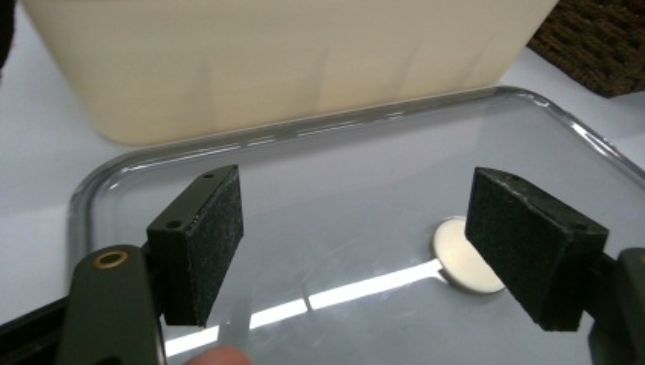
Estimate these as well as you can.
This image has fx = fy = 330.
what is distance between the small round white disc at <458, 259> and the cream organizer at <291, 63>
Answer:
119 mm.
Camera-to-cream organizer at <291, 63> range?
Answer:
160 mm.
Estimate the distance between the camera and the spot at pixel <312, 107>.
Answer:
188 mm.
